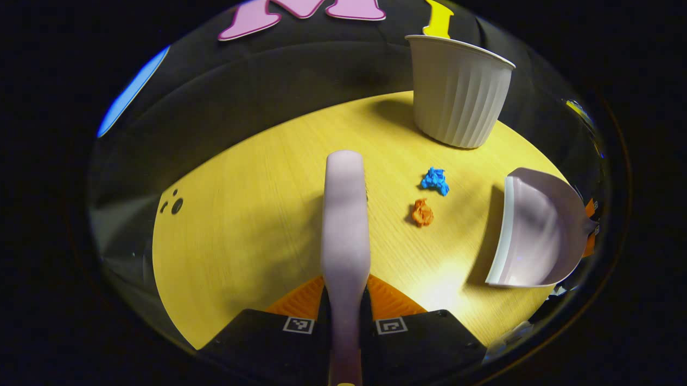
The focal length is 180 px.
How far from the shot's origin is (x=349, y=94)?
0.421 m

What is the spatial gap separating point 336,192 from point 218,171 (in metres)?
0.357

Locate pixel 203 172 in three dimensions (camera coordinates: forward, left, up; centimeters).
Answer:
(34.0, 36.4, 6.5)

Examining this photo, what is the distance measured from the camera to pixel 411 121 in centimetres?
35.1

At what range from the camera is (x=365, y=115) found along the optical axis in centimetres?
38.4

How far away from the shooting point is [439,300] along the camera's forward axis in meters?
0.139

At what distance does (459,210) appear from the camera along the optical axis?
206mm

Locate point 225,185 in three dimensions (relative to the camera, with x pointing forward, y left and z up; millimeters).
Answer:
(295, 240, 20)

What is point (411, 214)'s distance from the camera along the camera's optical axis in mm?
214

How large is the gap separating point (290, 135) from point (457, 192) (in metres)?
0.359

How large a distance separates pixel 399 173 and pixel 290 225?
0.604 ft

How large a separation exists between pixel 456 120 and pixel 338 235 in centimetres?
29.4

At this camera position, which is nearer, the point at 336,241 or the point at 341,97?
the point at 336,241

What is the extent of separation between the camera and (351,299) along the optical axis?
0.311ft

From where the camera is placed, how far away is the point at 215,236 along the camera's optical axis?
22.5 centimetres

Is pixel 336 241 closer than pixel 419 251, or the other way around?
pixel 336 241

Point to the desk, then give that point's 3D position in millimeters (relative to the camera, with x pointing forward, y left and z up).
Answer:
(240,226), at (233, 161, -58)
